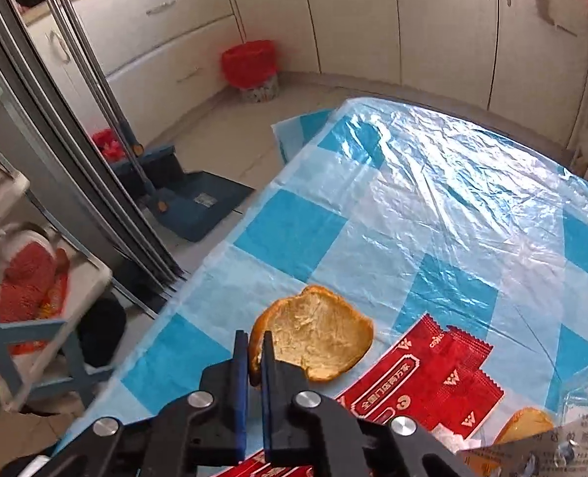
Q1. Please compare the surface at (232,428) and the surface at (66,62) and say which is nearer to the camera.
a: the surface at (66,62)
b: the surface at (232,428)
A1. b

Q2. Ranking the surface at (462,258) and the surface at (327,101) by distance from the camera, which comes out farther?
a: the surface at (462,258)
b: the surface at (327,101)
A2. b

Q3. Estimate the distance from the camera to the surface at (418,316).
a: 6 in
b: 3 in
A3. a

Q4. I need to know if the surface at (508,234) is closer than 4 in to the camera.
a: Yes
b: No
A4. b

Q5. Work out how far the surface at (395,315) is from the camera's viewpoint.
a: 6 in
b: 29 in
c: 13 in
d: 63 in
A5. a

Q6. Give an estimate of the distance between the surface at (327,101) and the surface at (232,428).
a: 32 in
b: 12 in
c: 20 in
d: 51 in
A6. d

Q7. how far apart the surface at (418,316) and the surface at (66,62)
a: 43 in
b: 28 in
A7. a

